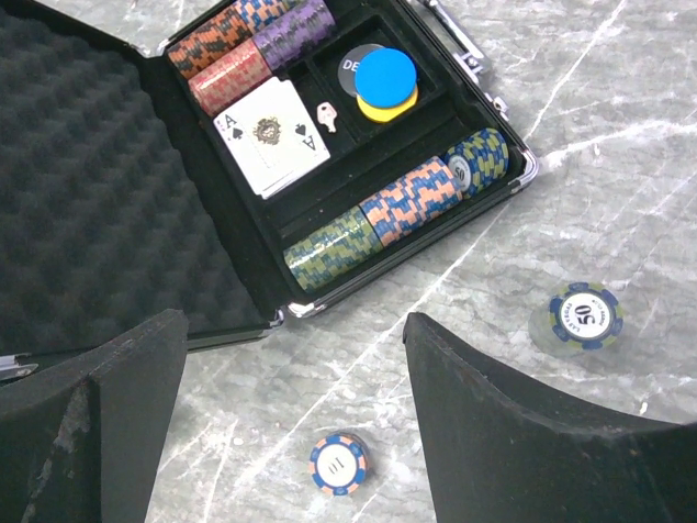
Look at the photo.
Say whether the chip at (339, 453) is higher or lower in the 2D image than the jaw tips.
lower
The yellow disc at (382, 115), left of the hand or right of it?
right
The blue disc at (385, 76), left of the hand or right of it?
right
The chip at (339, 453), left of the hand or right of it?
right
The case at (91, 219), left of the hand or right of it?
left
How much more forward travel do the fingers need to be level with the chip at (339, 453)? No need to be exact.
3 centimetres
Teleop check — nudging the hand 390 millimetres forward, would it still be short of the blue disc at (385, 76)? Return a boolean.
false
